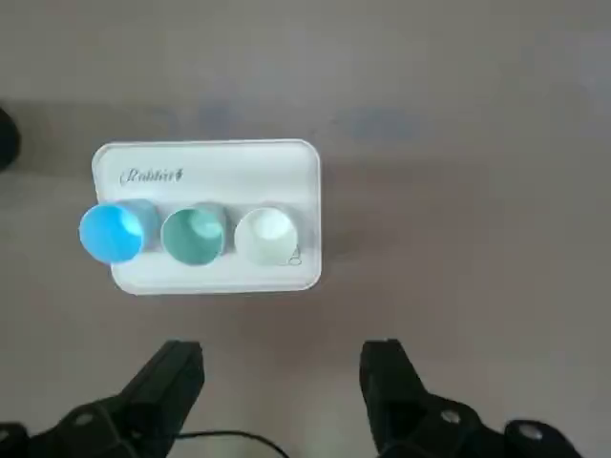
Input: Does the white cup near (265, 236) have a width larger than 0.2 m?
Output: no
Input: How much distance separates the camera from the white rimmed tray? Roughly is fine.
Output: 0.51 m
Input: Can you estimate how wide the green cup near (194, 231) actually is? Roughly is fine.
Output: 0.08 m
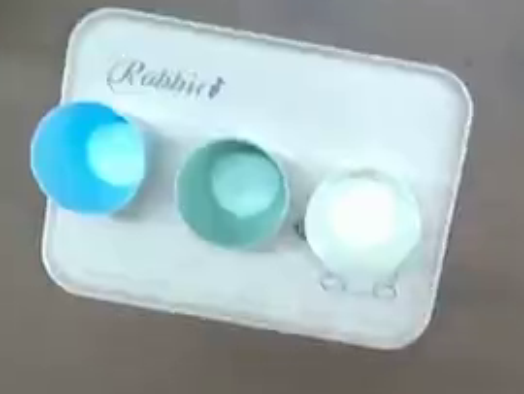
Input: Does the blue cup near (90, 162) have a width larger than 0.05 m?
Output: yes
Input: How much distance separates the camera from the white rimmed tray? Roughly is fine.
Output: 0.57 m
